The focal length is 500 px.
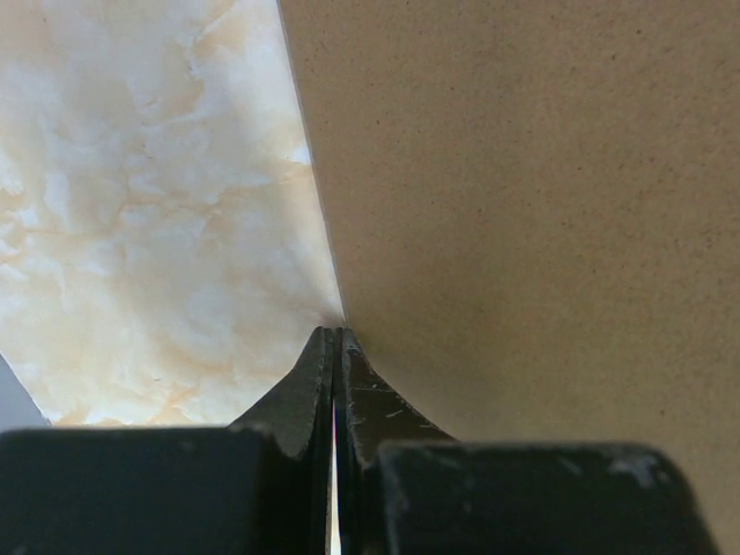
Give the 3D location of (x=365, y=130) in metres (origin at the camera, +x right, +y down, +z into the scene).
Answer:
(-0.001, -0.036, 0.121)

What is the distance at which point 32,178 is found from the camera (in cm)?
13.6

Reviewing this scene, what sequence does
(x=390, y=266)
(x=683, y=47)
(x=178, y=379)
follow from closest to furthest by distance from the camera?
(x=683, y=47), (x=390, y=266), (x=178, y=379)

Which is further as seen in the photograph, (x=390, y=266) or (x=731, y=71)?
(x=390, y=266)

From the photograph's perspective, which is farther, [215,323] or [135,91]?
[215,323]

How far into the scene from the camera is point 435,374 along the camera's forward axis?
14.9cm

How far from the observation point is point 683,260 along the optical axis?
12.6 centimetres

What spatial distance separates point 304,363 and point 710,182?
101mm

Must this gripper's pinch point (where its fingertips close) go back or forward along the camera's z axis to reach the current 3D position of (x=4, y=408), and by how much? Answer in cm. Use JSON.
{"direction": "forward", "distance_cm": 7.9}

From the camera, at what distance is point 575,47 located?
4.22 inches

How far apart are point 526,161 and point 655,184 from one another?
0.097 ft

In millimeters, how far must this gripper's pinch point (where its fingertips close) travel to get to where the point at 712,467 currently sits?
116

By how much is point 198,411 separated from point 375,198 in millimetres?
99

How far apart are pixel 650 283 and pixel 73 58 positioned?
0.512 ft

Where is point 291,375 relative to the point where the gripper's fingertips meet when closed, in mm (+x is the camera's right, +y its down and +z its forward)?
(-6, 1, -44)

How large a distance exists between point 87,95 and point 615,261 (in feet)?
0.463

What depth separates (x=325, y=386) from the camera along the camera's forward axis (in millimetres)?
100

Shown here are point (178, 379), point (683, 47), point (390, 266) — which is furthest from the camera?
point (178, 379)

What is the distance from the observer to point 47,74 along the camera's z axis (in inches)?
4.82

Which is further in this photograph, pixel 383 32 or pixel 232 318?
pixel 232 318

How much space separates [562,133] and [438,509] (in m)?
0.104

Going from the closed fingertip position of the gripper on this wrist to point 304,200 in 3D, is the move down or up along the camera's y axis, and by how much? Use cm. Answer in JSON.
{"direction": "up", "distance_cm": 4.0}

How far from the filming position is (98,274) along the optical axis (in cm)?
14.8

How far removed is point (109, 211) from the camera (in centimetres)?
13.8

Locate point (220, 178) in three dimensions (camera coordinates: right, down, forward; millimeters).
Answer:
(-40, -26, 131)

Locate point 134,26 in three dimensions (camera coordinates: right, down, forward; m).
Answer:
(-0.057, -0.061, 0.116)

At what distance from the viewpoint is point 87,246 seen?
0.473 ft
